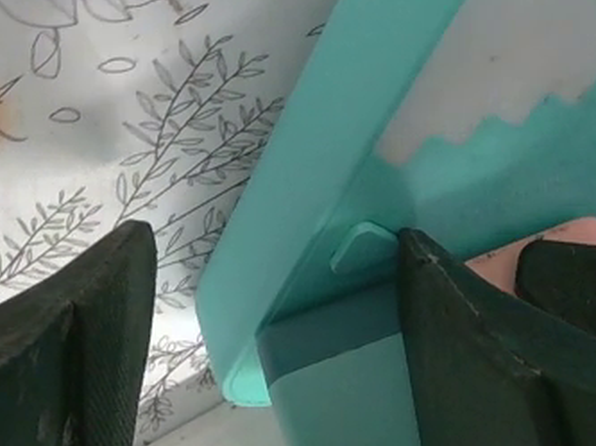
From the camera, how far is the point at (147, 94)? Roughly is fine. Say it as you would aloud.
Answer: Fifteen centimetres.
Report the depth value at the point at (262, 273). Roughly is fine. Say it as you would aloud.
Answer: Sixteen centimetres.
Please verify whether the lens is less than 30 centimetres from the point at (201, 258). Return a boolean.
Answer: True
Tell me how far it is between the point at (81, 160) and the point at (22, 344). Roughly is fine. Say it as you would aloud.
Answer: Eight centimetres.
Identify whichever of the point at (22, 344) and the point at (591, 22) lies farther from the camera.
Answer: The point at (591, 22).
